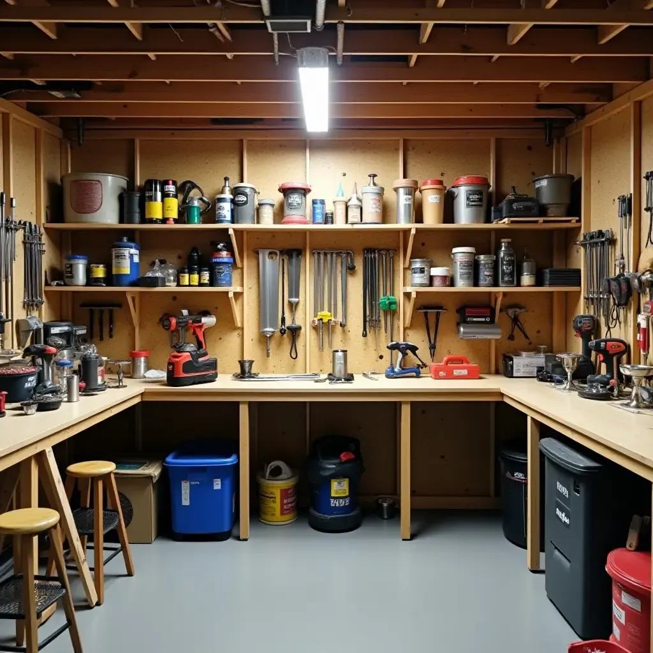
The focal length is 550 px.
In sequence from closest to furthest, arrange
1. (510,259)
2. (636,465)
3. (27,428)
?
(636,465) < (27,428) < (510,259)

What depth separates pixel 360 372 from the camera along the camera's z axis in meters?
4.12

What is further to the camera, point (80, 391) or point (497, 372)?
point (497, 372)

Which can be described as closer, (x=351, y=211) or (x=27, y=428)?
(x=27, y=428)

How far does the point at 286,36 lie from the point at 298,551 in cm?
289

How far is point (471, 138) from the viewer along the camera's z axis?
407 centimetres

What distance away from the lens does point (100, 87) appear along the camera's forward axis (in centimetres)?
347

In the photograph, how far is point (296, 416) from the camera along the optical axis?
13.6ft

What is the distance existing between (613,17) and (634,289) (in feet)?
4.63

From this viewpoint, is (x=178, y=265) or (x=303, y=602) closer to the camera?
(x=303, y=602)

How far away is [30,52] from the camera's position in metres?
2.86

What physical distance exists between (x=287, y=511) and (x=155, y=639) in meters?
1.41

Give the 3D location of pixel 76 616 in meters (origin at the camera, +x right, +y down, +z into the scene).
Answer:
(-1.15, 1.34, 2.52)

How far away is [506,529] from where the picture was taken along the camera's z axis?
3469 millimetres

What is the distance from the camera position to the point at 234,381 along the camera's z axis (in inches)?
147

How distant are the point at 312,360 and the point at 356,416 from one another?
54 centimetres

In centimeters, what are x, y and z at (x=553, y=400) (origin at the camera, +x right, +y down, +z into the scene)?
(122, 40, 294)

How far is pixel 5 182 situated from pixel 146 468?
200 cm

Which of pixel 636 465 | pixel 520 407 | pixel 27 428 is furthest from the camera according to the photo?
pixel 520 407

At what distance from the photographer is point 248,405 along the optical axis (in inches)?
139

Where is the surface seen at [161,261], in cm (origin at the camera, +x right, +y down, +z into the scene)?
(-123, -49, 410)

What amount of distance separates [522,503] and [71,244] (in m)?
3.64

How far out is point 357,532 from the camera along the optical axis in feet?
11.7
